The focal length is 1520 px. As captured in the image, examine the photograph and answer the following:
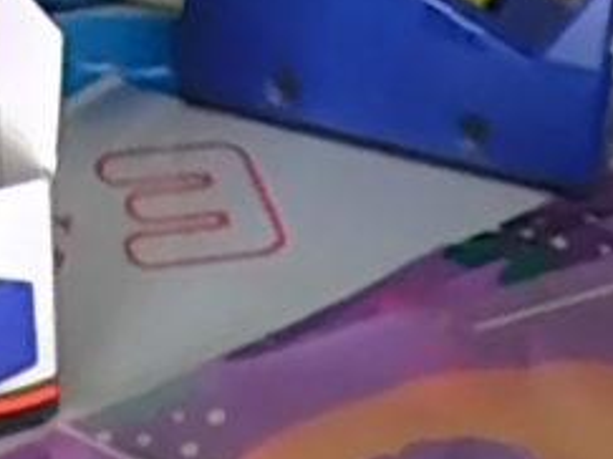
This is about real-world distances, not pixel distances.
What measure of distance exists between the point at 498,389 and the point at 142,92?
0.879 ft

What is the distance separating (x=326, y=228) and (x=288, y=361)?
13.9 centimetres

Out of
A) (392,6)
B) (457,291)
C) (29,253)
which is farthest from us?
(392,6)

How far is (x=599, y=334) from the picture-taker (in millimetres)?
593

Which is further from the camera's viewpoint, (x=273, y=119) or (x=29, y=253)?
(x=273, y=119)

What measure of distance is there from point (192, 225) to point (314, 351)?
0.120m

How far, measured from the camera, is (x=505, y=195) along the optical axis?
0.678 meters

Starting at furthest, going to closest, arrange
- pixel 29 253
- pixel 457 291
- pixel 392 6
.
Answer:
pixel 392 6 → pixel 457 291 → pixel 29 253

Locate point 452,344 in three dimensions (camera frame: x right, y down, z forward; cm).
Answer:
(5.5, 4.3, 57.4)

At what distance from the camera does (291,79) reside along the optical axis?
2.298 ft

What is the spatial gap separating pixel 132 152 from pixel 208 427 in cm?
20.8

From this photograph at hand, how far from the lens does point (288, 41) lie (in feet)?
2.267

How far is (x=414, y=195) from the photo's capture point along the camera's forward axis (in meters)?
0.688

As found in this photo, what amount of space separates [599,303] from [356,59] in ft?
0.532

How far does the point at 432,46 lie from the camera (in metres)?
0.669

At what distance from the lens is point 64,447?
0.525m

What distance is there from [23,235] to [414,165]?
249 mm

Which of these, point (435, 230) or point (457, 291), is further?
point (435, 230)

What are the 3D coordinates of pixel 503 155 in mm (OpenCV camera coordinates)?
(88, -33, 678)

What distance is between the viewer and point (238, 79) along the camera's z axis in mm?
716

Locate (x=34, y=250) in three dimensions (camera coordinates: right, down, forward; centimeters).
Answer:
(-8.8, 0.7, 49.5)

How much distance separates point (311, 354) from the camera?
55.5 centimetres
